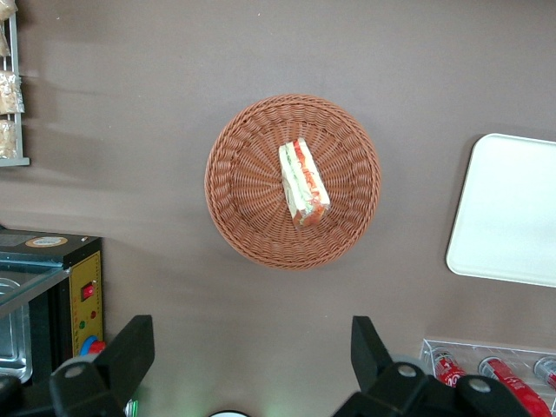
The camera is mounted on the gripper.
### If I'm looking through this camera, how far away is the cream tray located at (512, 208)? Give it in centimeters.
62

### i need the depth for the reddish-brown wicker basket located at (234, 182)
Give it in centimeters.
60

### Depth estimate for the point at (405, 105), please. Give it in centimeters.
58

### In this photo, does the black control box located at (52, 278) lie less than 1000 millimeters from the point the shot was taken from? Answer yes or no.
Yes.

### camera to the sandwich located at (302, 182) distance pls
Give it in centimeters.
51

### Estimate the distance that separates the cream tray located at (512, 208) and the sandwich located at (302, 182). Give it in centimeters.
41

